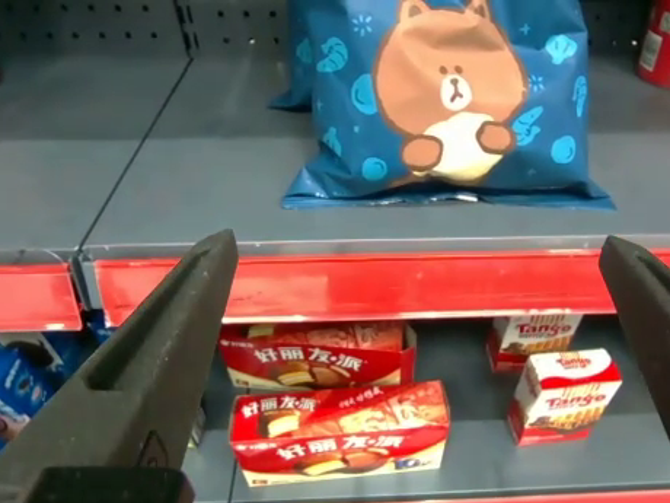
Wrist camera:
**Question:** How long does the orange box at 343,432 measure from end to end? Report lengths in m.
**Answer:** 0.245 m

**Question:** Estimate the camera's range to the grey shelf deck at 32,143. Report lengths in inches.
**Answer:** 14.1 in

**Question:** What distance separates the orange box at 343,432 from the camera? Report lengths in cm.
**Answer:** 53.8 cm

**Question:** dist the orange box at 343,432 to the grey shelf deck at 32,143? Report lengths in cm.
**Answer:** 39.9 cm

